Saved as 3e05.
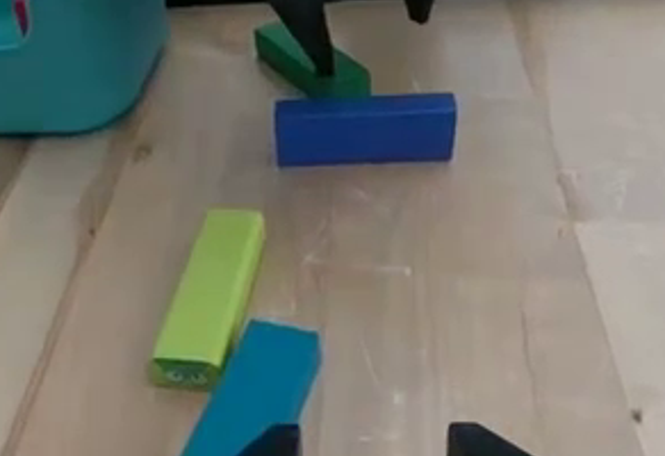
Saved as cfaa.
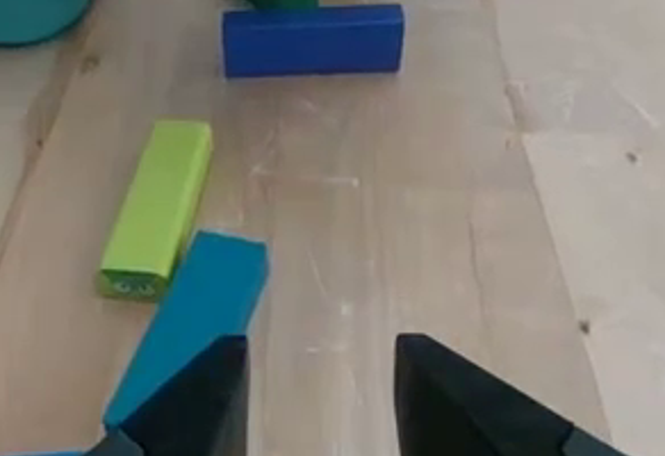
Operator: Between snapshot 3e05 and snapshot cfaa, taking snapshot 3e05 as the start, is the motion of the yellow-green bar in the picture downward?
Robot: no
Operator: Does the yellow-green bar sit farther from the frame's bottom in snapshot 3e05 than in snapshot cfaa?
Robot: no
